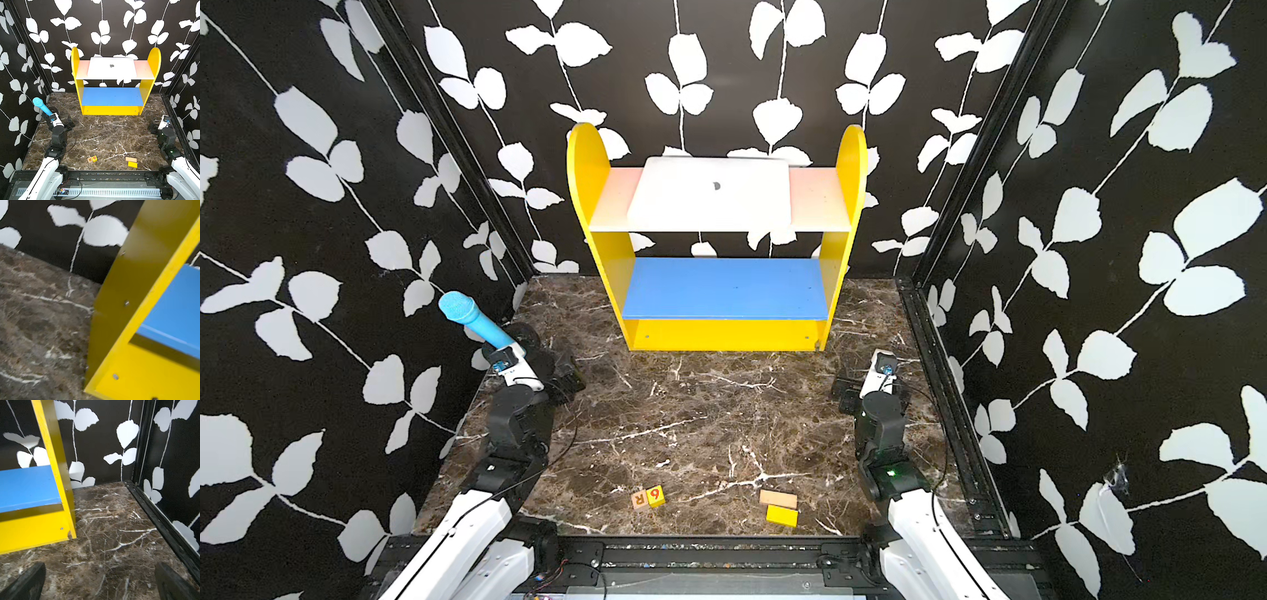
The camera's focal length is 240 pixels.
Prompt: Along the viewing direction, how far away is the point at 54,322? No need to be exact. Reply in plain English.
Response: The camera's distance to the point at 54,322 comes out to 17 inches.

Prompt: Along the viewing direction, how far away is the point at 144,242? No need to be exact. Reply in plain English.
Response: The camera's distance to the point at 144,242 comes out to 13 inches.

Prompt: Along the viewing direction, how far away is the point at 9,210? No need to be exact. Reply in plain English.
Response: The camera's distance to the point at 9,210 comes out to 20 inches.

